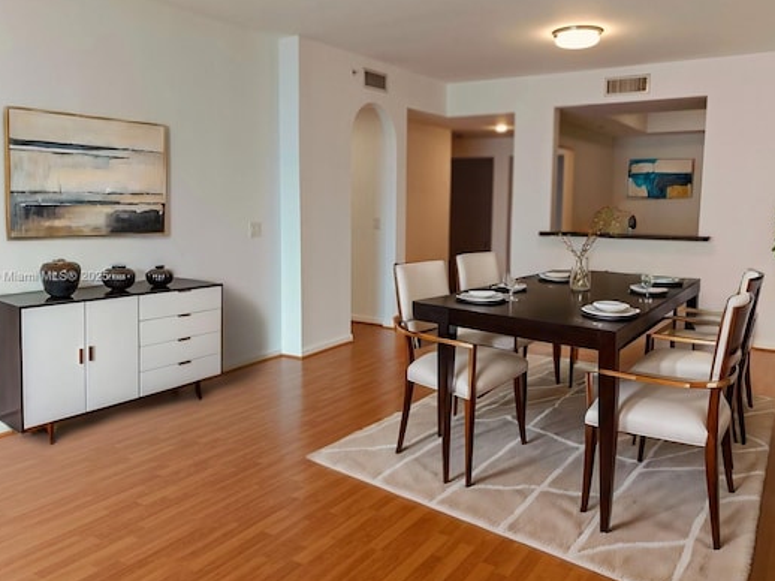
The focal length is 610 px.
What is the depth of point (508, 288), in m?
3.578
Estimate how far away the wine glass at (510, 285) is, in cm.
344.1
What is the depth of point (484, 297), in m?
3.160
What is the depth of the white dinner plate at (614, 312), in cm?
276.0
